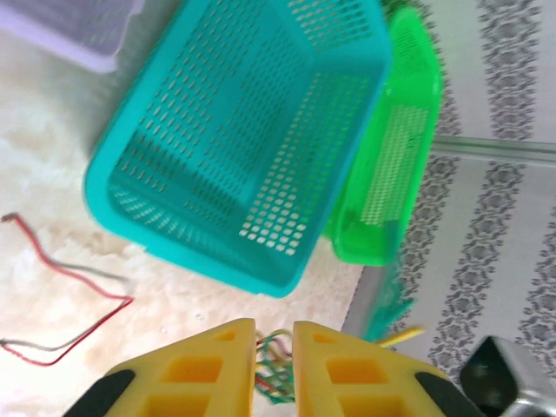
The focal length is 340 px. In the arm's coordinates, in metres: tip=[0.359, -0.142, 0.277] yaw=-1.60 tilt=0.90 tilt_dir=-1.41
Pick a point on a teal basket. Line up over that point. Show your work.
Teal basket: pixel (221, 162)
Going straight down, the gripper lands at: (3, 188)
Gap right in the picture ≈ 0.206 m
Gap up in the picture ≈ -0.006 m (measured parallel to the ground, though from here the point appears above the landing spot)
Picture right, in the arm's axes = (cos(yaw), sin(yaw)) = (cos(-1.60), sin(-1.60)) = (-0.029, -1.000)
Picture up, in the arm's axes = (-sin(yaw), cos(yaw)) = (1.000, -0.029)
Move = gap right · picture right + gap up · picture up = 0.206 · (-0.029, -1.000) + (-0.006) · (1.000, -0.029) = (-0.012, -0.206) m
Target = tip + move = (0.359, -0.142) + (-0.012, -0.206) = (0.347, -0.348) m
Length of the move = √((-0.012)² + (-0.206)²) = 0.206 m
Lined up before the move (within 0.02 m)? 0.206 ≥ 0.02, so no
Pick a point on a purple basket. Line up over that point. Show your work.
Purple basket: pixel (83, 30)
Going straight down, the gripper lands at: (3, 188)
Gap right in the picture ≈ 0.066 m
Gap up in the picture ≈ 0.113 m
Picture right, in the arm's axes = (cos(yaw), sin(yaw)) = (cos(-1.60), sin(-1.60)) = (-0.029, -1.000)
Picture up, in the arm's axes = (-sin(yaw), cos(yaw)) = (1.000, -0.029)
Move = gap right · picture right + gap up · picture up = 0.066 · (-0.029, -1.000) + 0.113 · (1.000, -0.029) = (0.111, -0.069) m
Target = tip + move = (0.359, -0.142) + (0.111, -0.069) = (0.470, -0.211) m
Length of the move = √(0.111² + (-0.069)²) = 0.131 m
Lined up before the move (within 0.02 m)? 0.131 ≥ 0.02, so no
